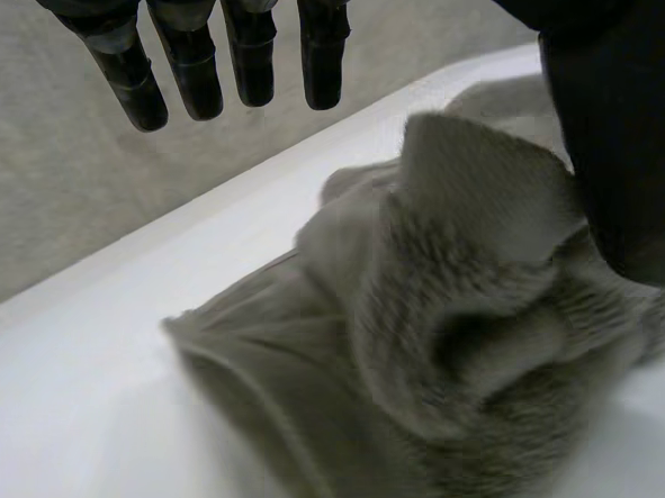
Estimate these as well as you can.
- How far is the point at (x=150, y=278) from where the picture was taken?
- Its depth is about 394mm.
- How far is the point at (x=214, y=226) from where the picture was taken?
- Its depth is about 467mm.
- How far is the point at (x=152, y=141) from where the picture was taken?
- Its depth is about 622mm.
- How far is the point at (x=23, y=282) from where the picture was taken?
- Its depth is about 565mm.
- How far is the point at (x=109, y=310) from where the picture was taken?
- Its depth is about 361mm.
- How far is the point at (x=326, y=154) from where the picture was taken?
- Its depth is about 579mm.
